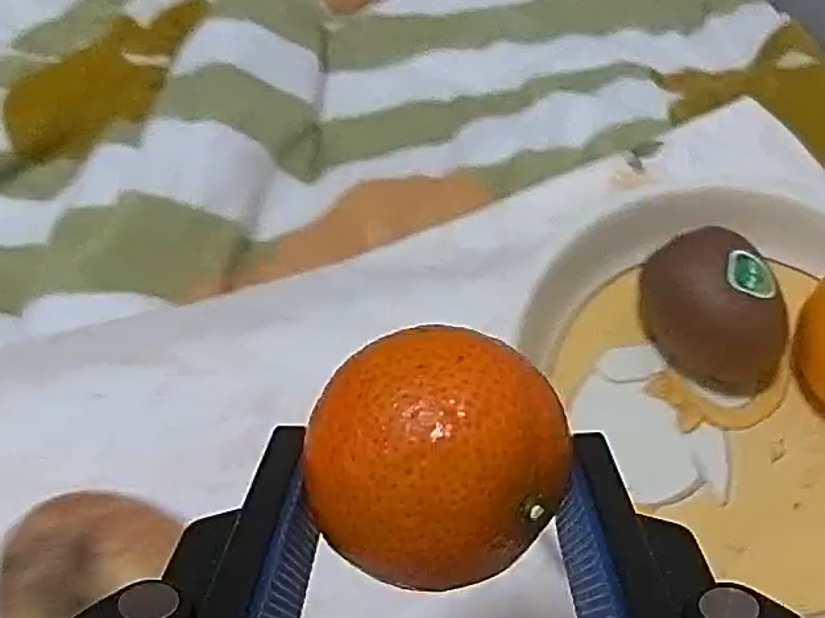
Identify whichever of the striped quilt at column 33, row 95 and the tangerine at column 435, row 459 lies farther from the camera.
The striped quilt, I'd say.
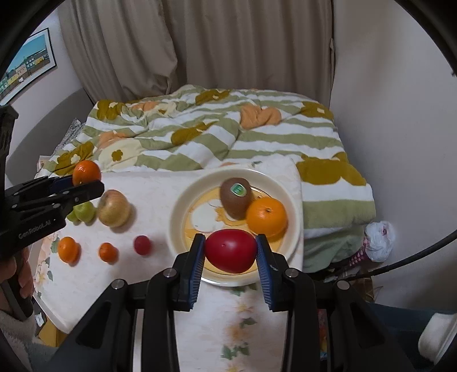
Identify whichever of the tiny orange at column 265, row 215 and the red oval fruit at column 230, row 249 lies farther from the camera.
The tiny orange, I'd say.
